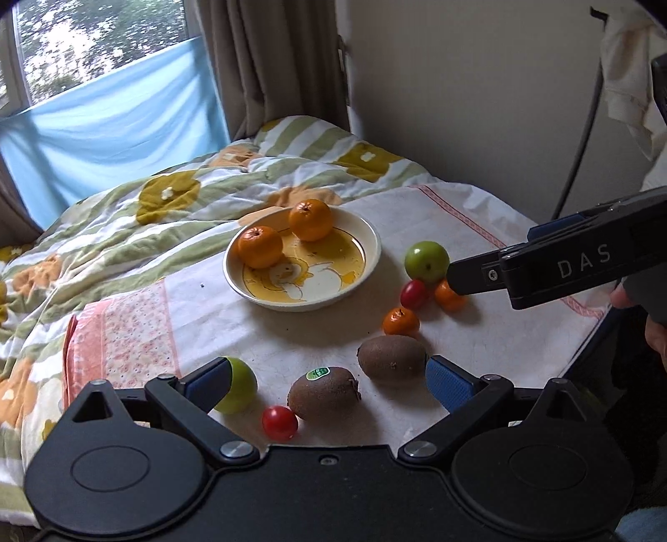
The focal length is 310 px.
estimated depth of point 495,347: 12 inches
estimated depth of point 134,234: 33 inches
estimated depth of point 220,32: 35 inches
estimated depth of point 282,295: 15 inches
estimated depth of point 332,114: 55 inches
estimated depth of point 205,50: 41 inches
